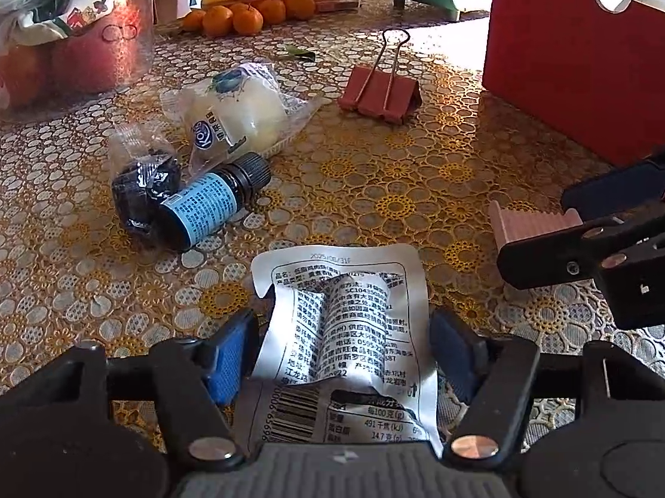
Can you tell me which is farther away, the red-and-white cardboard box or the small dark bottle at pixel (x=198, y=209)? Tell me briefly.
The red-and-white cardboard box is further.

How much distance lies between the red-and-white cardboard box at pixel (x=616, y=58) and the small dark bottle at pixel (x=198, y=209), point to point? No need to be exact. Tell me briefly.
About 26 centimetres.

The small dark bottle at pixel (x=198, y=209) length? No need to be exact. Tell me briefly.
It's 7 centimetres long.

